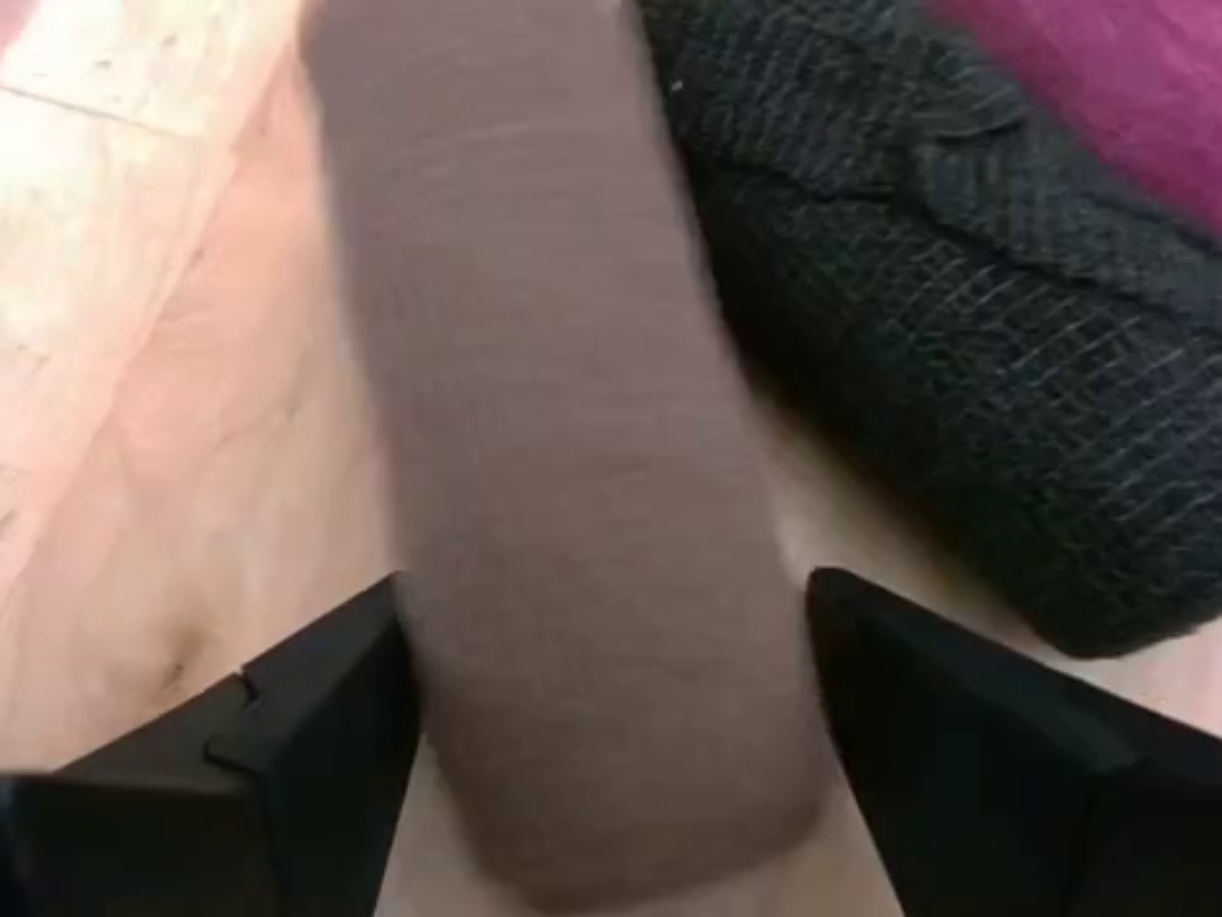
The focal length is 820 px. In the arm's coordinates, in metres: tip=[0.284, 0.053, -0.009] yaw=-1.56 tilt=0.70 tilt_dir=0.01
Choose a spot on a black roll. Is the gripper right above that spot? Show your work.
Black roll: pixel (989, 332)
Going straight down, the gripper lands at: (613, 600)
Gap right in the picture ≈ 0.040 m
Gap up in the picture ≈ 0.026 m
Picture right, in the arm's axes = (cos(yaw), sin(yaw)) = (cos(-1.56), sin(-1.56)) = (0.011, -1.000)
Picture up, in the arm's axes = (-sin(yaw), cos(yaw)) = (1.000, 0.011)
Move = gap right × picture right + gap up × picture up = 0.040 × (0.011, -1.000) + 0.026 × (1.000, 0.011) = (0.026, -0.040) m
Goal = tip + move = (0.284, 0.053) + (0.026, -0.040) = (0.310, 0.013) m
Length of the move = √(0.026² + (-0.040)²) = 0.048 m
Lined up (within 0.02 m)? 0.048 ≥ 0.02, so no
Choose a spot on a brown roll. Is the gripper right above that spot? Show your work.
Brown roll: pixel (479, 587)
Going straight down, the gripper lands at: (613, 600)
Gap right in the picture ≈ -0.017 m
Gap up in the picture ≈ -0.002 m
Picture right, in the arm's axes = (cos(yaw), sin(yaw)) = (cos(-1.56), sin(-1.56)) = (0.011, -1.000)
Picture up, in the arm's axes = (-sin(yaw), cos(yaw)) = (1.000, 0.011)
Move = gap right × picture right + gap up × picture up = -0.017 × (0.011, -1.000) + (-0.002) × (1.000, 0.011) = (-0.002, 0.017) m
Goal = tip + move = (0.284, 0.053) + (-0.002, 0.017) = (0.282, 0.070) m
Length of the move = √((-0.002)² + 0.017²) = 0.017 m
Lined up (within 0.02 m)? 0.017 < 0.02, so yes
